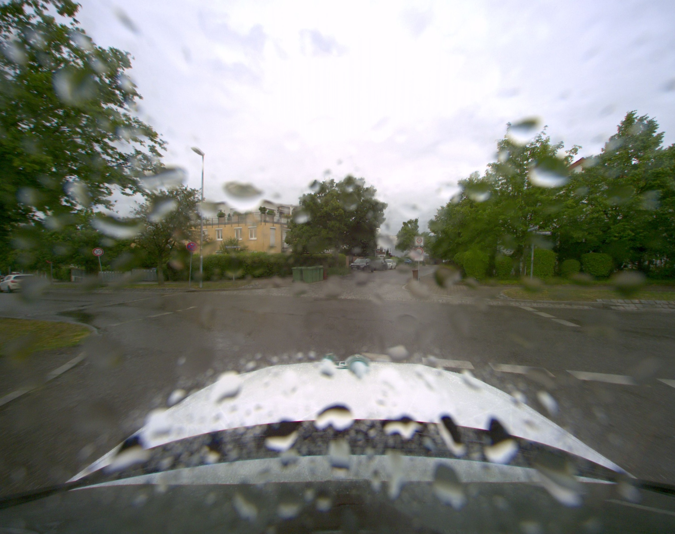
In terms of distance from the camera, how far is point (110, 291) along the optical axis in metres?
17.5

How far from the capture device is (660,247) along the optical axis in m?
13.2

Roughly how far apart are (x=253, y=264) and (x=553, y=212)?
68.6ft

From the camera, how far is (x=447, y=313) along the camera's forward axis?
7.66m

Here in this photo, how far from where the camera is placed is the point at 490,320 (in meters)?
6.73

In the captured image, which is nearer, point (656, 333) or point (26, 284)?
point (656, 333)

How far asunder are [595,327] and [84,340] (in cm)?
1163

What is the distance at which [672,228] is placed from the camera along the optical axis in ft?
43.0

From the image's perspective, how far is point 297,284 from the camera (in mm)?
16137

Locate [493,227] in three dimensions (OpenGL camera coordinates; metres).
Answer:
(11.09, 2.78, -18.57)

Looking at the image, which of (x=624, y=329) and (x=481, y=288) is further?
(x=481, y=288)

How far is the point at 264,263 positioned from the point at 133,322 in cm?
1394

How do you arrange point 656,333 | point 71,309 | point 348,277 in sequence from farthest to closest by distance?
point 348,277 > point 71,309 > point 656,333

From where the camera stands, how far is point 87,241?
19986mm

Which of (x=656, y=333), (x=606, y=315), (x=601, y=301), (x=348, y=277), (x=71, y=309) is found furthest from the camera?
(x=348, y=277)

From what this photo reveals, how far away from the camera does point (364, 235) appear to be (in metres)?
25.2

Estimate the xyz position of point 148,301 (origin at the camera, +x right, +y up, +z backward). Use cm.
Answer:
(-892, -164, -1162)

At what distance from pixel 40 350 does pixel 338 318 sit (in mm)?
6135

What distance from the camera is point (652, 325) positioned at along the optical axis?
6177 millimetres

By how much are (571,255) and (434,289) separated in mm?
12153

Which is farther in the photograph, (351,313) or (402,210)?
(402,210)

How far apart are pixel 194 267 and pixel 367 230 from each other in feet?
51.4

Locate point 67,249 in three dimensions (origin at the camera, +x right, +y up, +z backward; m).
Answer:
(-21.08, 1.20, -19.37)
